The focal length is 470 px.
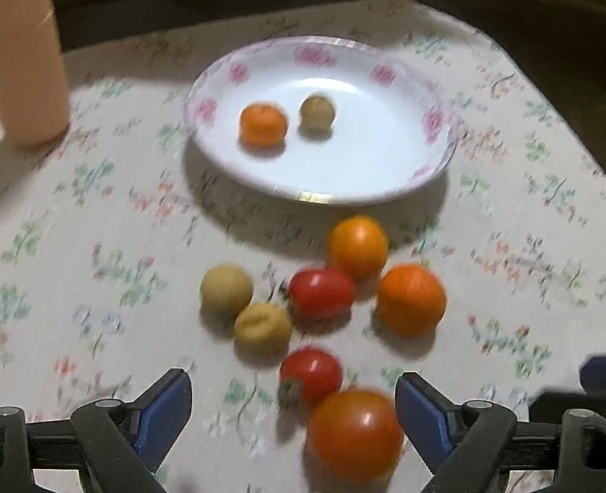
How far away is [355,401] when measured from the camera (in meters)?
0.18

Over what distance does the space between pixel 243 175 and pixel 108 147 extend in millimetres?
123

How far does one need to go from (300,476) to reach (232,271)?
102 millimetres

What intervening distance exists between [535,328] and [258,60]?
0.27m

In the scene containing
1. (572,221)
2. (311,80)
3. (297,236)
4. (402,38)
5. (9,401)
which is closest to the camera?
(9,401)

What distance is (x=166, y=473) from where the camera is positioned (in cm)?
18.3

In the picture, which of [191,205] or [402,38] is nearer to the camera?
[191,205]

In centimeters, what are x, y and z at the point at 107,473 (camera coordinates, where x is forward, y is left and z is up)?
(6.8, 3.3, -3.8)

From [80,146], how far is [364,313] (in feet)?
0.75

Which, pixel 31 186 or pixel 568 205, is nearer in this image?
pixel 31 186

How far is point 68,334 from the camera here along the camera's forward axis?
21.8 cm

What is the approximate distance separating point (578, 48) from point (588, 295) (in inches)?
17.66

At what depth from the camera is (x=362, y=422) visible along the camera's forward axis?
0.17 metres

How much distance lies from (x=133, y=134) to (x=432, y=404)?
0.28 m

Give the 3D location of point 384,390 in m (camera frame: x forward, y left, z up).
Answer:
(0.220, -0.040, -0.070)

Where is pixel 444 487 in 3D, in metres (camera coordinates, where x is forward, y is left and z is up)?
(0.064, -0.022, -0.037)

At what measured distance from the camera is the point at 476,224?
11.45 inches

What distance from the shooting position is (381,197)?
24.9cm

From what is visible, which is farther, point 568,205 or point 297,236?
point 568,205

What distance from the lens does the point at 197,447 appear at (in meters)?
0.19

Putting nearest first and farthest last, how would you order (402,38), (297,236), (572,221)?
(297,236), (572,221), (402,38)

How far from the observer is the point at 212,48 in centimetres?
38.9

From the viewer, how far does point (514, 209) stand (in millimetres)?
303
